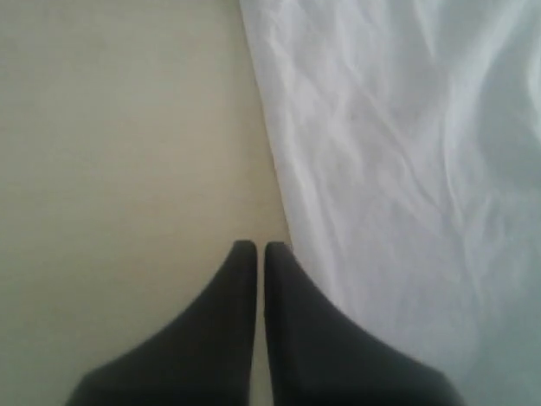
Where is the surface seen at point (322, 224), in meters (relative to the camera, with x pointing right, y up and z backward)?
(0.024, -0.010, -0.201)

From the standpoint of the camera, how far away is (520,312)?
23.2 centimetres

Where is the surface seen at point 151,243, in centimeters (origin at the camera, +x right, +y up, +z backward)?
(-5.0, -1.7, -17.8)

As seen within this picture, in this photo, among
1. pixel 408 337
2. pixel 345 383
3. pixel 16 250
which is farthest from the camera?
pixel 408 337

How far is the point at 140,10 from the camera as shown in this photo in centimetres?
18.3

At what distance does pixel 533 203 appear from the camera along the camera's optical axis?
0.786 feet

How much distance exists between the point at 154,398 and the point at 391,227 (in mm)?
175

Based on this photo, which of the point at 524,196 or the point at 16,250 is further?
the point at 524,196

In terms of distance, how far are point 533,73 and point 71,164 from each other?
25.4cm

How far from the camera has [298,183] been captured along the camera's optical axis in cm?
19.9

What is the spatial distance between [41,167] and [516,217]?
235mm

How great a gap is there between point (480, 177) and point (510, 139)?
31mm

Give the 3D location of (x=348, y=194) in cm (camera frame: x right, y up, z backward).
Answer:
(3.8, 0.4, -20.7)

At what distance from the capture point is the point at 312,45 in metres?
0.211

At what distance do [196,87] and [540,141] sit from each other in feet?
0.644

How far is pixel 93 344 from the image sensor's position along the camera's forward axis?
0.170 m

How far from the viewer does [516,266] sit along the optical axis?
23.3 centimetres

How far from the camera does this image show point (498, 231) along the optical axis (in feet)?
0.760

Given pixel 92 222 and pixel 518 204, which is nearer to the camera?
pixel 92 222

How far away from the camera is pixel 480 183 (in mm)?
232

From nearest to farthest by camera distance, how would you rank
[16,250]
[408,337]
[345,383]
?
[345,383], [16,250], [408,337]

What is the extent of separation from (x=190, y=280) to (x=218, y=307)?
3.87 inches
